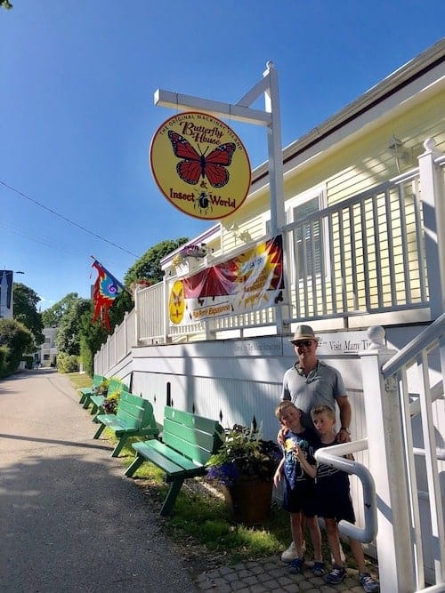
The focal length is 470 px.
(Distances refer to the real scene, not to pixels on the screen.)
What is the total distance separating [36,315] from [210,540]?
80.6m

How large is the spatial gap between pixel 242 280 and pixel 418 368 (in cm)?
387

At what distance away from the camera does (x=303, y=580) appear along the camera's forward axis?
3361mm

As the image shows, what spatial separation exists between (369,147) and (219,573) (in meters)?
5.68

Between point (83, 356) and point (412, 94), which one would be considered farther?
point (83, 356)

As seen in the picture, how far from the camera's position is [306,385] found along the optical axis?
3.53 meters

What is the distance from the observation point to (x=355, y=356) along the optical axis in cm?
394

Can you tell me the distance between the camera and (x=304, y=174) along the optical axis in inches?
315

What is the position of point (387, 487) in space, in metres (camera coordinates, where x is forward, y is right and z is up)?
(2.17, 0.77, -0.89)

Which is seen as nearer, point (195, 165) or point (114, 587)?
point (114, 587)

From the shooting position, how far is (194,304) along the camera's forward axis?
7336mm

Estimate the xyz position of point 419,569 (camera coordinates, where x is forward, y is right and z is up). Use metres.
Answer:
(2.12, 0.89, -1.24)

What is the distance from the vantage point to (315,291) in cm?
455

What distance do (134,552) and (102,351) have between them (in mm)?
13873

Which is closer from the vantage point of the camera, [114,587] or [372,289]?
[114,587]

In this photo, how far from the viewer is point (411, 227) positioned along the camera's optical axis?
5.72 metres

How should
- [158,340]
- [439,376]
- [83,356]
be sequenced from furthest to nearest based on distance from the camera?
1. [83,356]
2. [158,340]
3. [439,376]

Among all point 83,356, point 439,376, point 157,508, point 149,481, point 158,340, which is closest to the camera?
point 439,376

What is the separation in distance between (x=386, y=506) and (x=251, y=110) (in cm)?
523

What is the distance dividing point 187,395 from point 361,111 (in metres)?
4.90

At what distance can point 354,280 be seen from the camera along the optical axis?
418cm

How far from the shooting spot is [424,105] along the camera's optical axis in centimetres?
581

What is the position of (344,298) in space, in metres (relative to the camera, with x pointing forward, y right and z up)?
(4.27, 1.12, -0.02)
